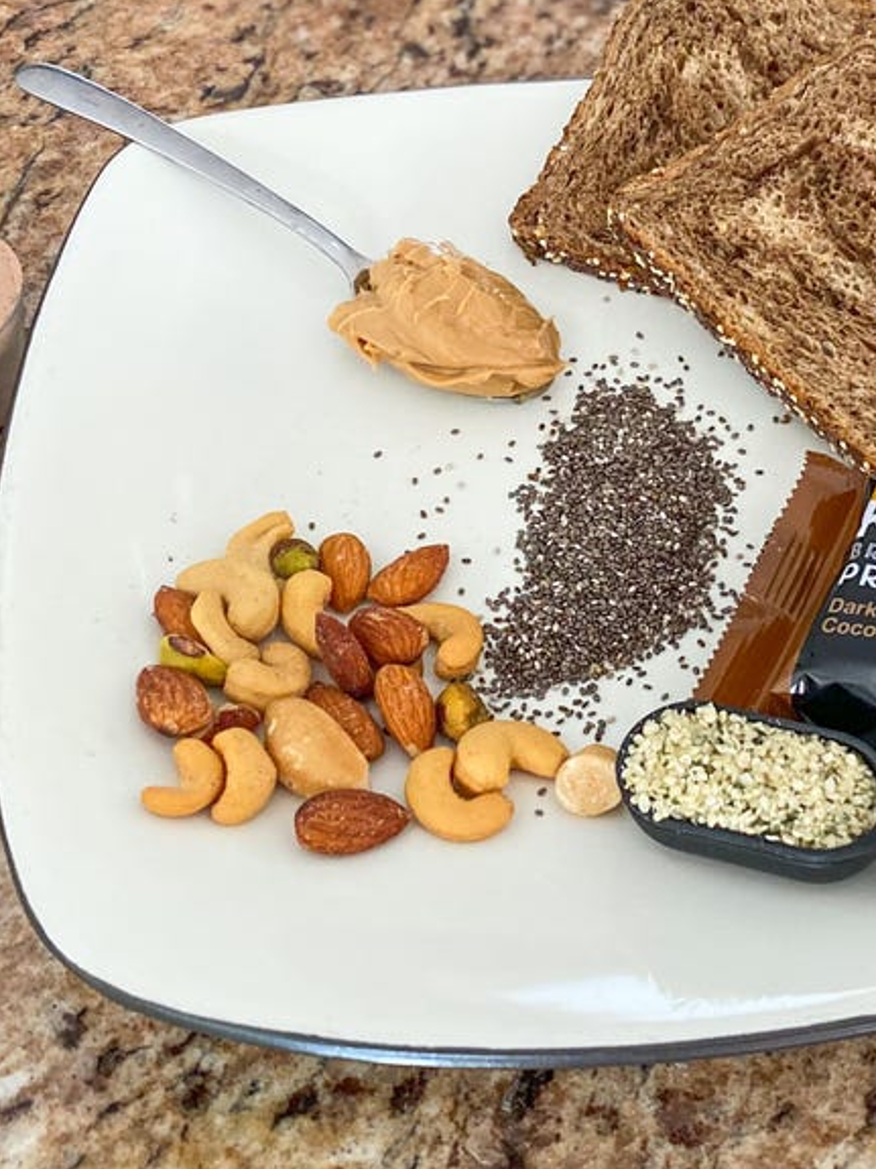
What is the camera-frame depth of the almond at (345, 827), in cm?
37.0
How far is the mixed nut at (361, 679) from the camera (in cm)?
39.3
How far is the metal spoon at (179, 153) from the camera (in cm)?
47.8
